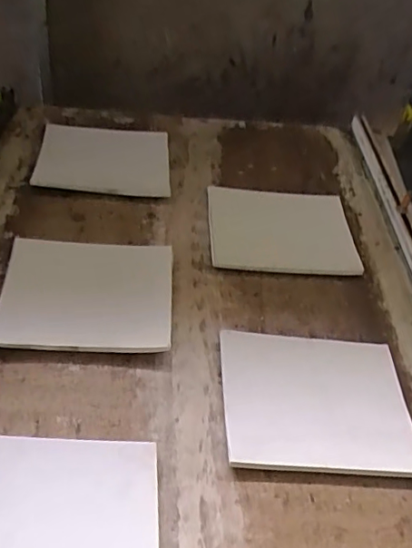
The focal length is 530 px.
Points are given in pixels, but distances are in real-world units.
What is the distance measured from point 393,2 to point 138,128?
695 mm

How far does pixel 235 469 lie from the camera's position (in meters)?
0.68

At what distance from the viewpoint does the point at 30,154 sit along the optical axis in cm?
103.0

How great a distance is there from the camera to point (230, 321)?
844mm

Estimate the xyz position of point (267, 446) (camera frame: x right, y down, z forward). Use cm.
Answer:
(8.1, 22.9, 70.2)

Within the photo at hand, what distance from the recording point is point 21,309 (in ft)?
2.52

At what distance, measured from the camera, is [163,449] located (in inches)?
26.80

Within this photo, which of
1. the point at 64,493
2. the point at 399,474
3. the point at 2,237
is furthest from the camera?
the point at 2,237

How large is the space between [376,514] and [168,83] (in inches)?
42.84

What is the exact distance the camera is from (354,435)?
73.0 cm

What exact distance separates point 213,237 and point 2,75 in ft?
2.70

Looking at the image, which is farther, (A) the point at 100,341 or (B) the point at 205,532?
(A) the point at 100,341

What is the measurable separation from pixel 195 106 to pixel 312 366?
0.98 metres

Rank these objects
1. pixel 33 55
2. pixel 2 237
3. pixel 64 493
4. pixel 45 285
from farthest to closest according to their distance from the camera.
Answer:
pixel 33 55
pixel 2 237
pixel 45 285
pixel 64 493

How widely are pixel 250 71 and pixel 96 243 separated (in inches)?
30.35

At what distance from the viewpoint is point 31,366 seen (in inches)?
28.93

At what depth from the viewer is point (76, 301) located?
0.80m

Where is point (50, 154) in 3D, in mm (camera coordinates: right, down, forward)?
(-286, -219, 972)

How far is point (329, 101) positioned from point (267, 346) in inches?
36.47

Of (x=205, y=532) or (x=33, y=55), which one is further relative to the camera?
(x=33, y=55)

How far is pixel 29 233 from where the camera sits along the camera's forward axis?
0.91m

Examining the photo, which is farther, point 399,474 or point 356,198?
point 356,198

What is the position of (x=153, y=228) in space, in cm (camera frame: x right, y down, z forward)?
(-9.4, -8.1, 94.9)
